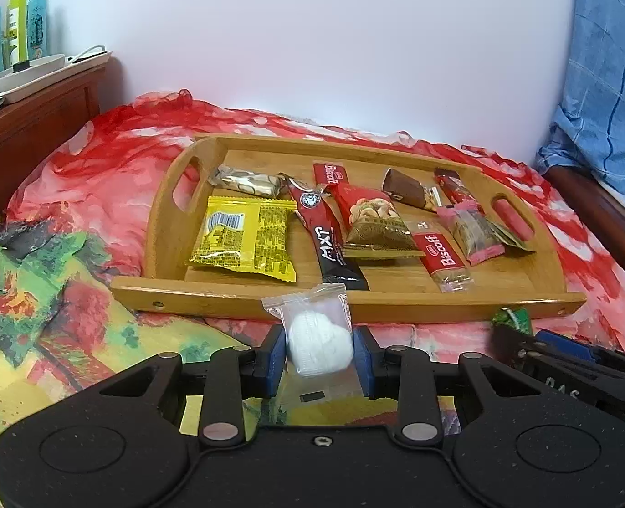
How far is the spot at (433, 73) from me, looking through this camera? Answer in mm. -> 569 millimetres
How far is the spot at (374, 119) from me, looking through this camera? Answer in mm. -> 637 millimetres
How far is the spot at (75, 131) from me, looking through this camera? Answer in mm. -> 454 millimetres
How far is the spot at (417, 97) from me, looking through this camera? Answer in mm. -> 603 millimetres
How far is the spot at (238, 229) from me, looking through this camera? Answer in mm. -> 248 millimetres
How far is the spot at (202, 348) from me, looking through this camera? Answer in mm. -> 194 millimetres
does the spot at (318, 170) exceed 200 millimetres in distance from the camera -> yep
